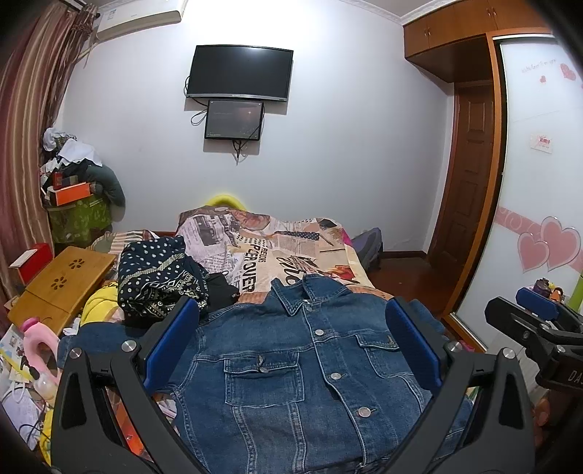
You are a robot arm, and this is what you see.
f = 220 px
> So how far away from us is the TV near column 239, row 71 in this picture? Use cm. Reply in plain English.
Measured from the camera, the TV near column 239, row 71 is 119.9 centimetres away.
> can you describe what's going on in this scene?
it's a cluttered bedroom seen from between two black gripper arms with blue pads. clothes are laid out on a bed with a patterned cover, and more stuff is piled up along the left side. the walls are white, with screens mounted up high at the back and a dark wooden door to the right.
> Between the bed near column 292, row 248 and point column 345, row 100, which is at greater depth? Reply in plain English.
Given the bed near column 292, row 248 and point column 345, row 100, the farther one from the lens is point column 345, row 100.
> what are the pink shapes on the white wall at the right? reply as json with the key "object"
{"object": "heart decorations"}
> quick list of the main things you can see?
denim jacket, polka-dot garment, bed, two wall screens, curtain, door, gripper arms
